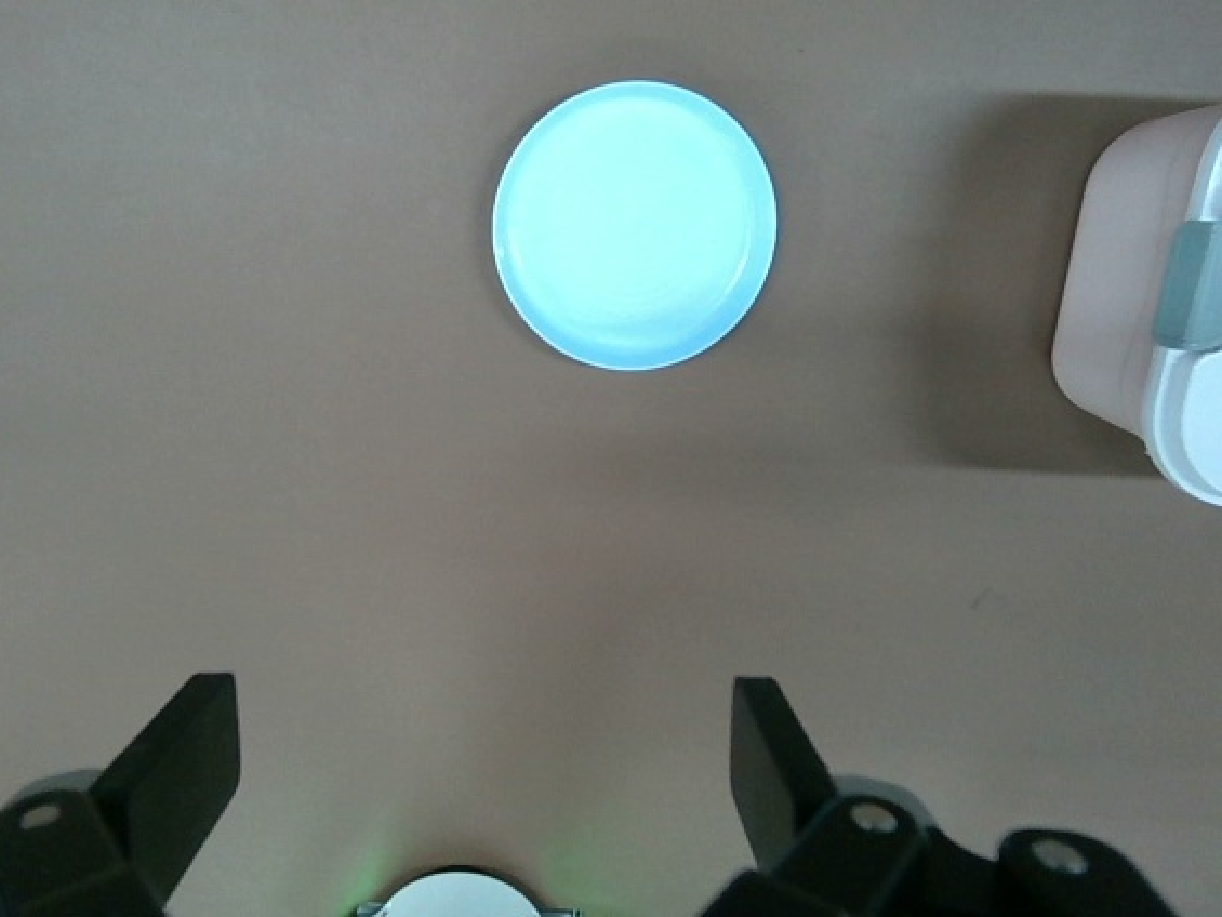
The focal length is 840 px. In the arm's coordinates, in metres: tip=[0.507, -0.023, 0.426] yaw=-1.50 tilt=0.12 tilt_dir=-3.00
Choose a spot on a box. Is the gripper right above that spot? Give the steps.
Box: at (1158, 312)
Spot straight below the gripper: (516, 369)
Error right in the picture ≈ 0.340 m
Error up in the picture ≈ 0.048 m
Picture right, in the arm's axes = (cos(yaw), sin(yaw)) = (cos(-1.50), sin(-1.50)) = (0.071, -0.997)
Picture up, in the arm's axes = (-sin(yaw), cos(yaw)) = (0.997, 0.071)
Move = error right × picture right + error up × picture up = 0.340 × (0.071, -0.997) + 0.048 × (0.997, 0.071) = (0.072, -0.336) m
New position = tip + move = (0.507, -0.023) + (0.072, -0.336) = (0.579, -0.359) m
Length of the move = √(0.072² + (-0.336)²) = 0.344 m
Lined up (within 0.02 m)? 0.344 ≥ 0.02, so no
